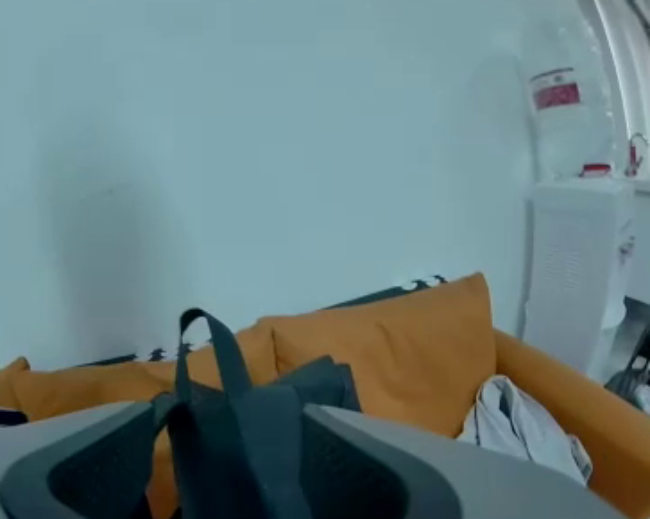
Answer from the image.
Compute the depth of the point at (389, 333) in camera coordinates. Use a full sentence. The z-distance from the camera to the point at (389, 333) is 0.520 metres.
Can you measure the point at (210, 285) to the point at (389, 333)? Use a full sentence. The vector from the point at (210, 285) to the point at (389, 333) has a length of 0.379 metres.
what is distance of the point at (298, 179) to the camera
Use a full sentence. The range from the camera to the point at (298, 179) is 0.588 metres.
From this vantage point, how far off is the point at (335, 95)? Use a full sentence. The z-distance from the camera to the point at (335, 95) is 0.593 metres.
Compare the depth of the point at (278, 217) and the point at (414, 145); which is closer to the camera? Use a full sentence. Between the point at (278, 217) and the point at (414, 145), the one closer to the camera is the point at (278, 217).
